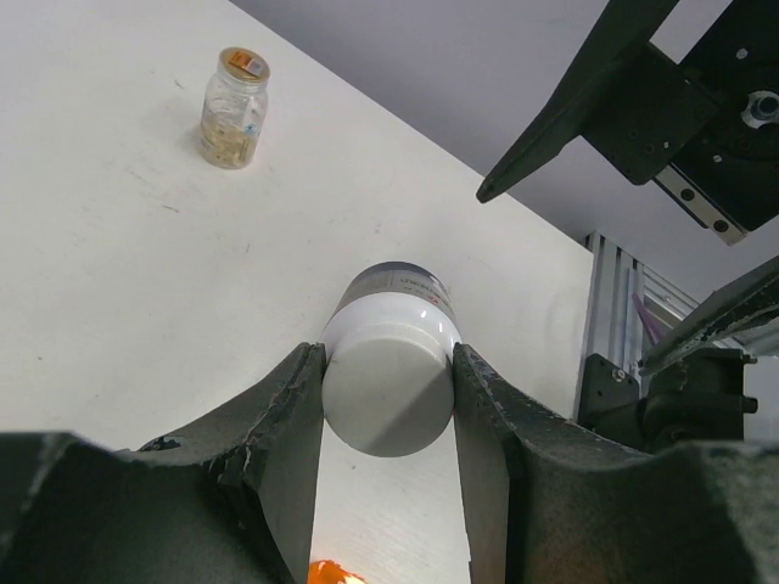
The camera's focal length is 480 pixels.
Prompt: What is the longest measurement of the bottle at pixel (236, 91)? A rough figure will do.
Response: approx. 10 cm

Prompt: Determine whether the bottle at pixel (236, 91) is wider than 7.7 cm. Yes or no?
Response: no

